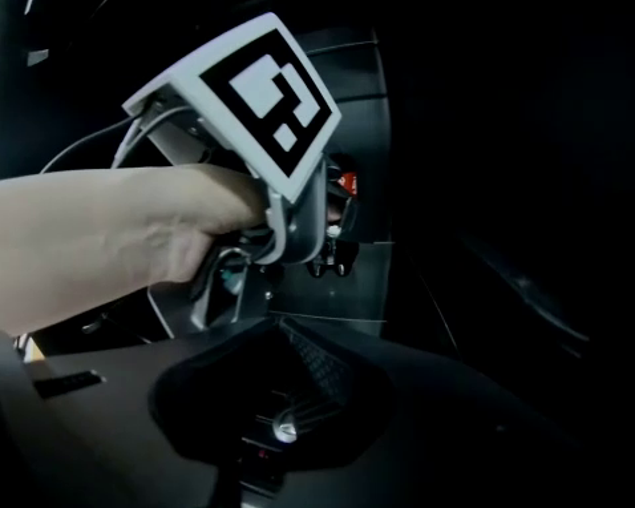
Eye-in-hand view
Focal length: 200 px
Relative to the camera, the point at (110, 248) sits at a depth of 2.6 inches.
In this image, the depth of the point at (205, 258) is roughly 4.2 inches.
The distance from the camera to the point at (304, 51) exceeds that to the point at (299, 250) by 3.3 inches.
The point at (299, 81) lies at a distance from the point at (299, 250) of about 3.7 inches.
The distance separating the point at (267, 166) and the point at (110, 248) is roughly 3.4 inches.
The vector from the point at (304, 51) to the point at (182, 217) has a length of 11.3 inches.
